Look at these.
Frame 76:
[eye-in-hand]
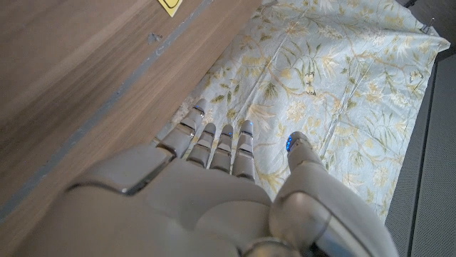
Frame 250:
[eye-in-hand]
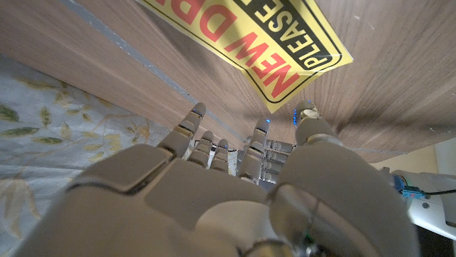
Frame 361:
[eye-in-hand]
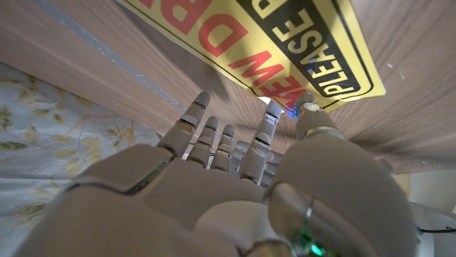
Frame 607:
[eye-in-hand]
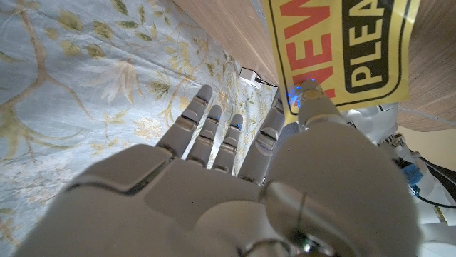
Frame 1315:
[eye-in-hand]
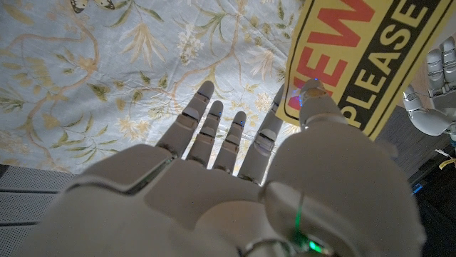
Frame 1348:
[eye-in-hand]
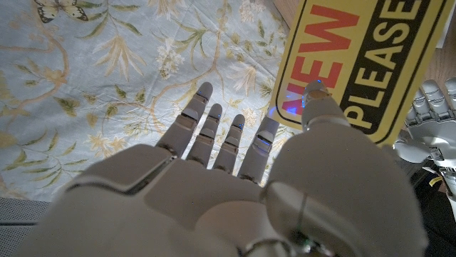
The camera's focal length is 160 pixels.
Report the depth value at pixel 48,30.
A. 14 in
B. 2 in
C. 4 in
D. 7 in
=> A.
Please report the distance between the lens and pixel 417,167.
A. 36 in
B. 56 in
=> B.
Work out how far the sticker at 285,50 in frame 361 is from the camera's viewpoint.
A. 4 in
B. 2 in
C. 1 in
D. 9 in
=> A.
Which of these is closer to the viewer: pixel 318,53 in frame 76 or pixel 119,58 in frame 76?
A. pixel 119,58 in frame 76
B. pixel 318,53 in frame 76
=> A.
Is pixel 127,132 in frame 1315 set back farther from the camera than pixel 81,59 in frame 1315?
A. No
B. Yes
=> B.
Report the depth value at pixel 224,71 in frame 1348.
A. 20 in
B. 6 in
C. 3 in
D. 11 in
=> A.
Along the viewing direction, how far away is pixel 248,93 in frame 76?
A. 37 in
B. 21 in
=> B.
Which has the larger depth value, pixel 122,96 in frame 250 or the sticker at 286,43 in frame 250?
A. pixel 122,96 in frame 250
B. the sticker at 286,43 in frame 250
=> A.
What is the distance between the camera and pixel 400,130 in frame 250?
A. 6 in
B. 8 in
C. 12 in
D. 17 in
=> C.
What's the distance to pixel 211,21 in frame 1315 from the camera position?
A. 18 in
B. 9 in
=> A.
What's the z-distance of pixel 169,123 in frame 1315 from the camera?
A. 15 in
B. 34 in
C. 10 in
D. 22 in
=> D.
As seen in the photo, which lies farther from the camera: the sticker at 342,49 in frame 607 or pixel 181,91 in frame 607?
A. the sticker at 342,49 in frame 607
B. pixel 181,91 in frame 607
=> B.
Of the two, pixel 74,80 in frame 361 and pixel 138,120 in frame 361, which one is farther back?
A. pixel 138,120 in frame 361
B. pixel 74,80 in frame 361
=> A.
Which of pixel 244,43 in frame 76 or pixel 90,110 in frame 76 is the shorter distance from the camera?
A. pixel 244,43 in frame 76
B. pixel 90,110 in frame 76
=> B.
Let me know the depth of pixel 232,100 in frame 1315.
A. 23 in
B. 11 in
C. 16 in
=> A.
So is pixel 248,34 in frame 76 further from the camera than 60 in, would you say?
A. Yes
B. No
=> B.
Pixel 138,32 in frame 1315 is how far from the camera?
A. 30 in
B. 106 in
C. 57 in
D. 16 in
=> D.
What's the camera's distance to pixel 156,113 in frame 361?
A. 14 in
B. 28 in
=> A.
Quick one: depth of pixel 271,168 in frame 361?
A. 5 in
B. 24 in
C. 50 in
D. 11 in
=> D.
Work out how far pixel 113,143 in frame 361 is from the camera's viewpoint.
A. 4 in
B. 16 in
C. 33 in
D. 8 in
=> B.
